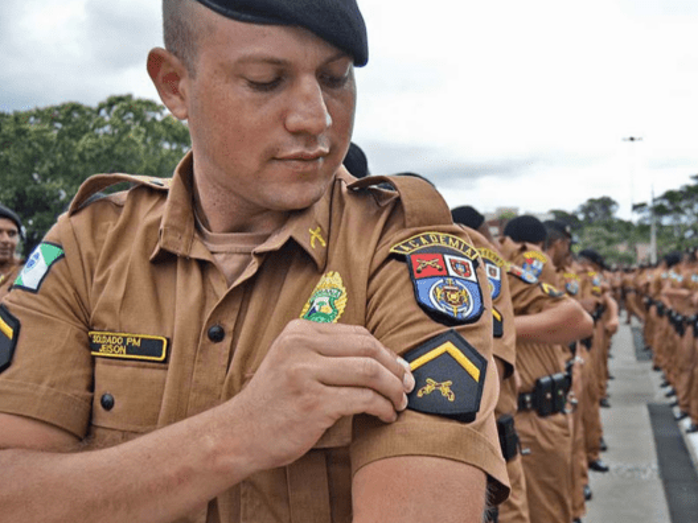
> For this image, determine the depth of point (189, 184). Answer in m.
1.34m
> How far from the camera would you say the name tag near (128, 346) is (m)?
1.20m
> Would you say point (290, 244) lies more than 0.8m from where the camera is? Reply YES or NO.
YES
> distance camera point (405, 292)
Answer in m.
1.15m
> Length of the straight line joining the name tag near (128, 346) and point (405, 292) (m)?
0.34m
